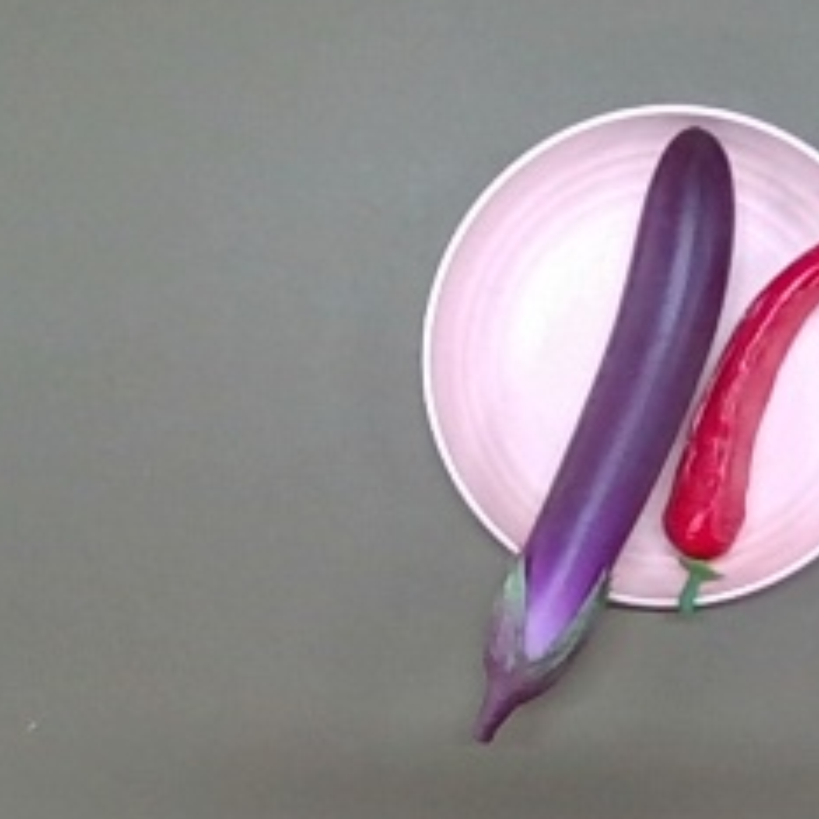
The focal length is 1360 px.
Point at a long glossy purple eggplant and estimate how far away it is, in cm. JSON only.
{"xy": [547, 607], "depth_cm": 53.2}
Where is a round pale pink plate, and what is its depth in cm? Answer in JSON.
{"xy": [533, 267], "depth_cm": 55.2}
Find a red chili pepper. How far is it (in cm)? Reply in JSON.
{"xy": [705, 512], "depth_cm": 54.2}
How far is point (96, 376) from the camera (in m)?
0.57
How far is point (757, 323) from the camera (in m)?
0.54
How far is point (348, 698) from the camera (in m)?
0.59
